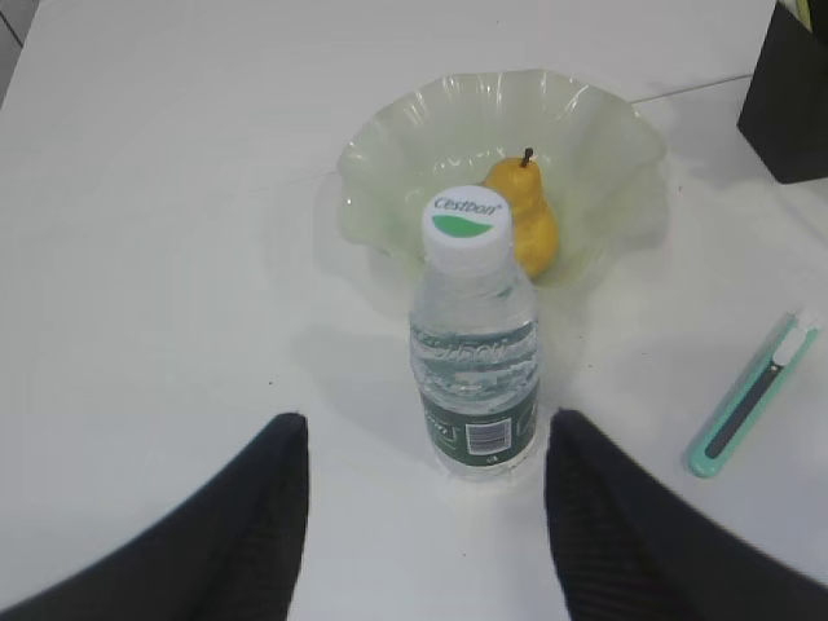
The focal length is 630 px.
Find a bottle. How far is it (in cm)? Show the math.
Pixel: (475, 349)
Edge pixels: (410, 333), (537, 333)
Size in pixels = 537 - 410 = 127 px
True size ≈ 5.3 cm
Depth = focal length × true size / size in pixels = 630 × 5.3 / 127 = 26.3 cm
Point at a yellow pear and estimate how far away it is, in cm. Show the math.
Pixel: (512, 177)
Edge pixels: (504, 159), (550, 263)
Size in pixels = √((550 - 504)² + (263 - 159)²) = 114 px
True size ≈ 7.3 cm
Depth = focal length × true size / size in pixels = 630 × 7.3 / 114 = 40.3 cm
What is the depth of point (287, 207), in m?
0.504
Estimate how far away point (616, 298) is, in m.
0.411
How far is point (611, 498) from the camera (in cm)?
8.7
